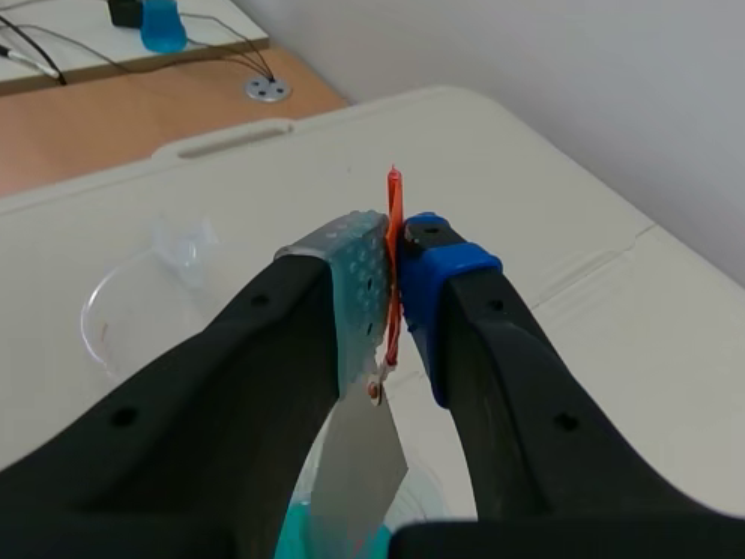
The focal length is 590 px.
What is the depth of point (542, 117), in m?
0.702
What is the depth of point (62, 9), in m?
0.994
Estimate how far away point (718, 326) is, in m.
0.465
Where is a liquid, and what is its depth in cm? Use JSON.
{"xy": [164, 32], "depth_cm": 96.2}
